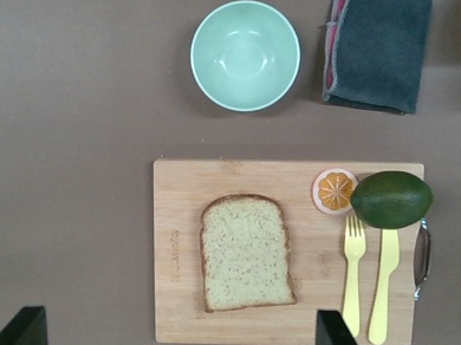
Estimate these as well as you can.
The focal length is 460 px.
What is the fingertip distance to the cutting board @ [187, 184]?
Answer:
40.3 centimetres
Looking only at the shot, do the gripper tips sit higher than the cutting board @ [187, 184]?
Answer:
no
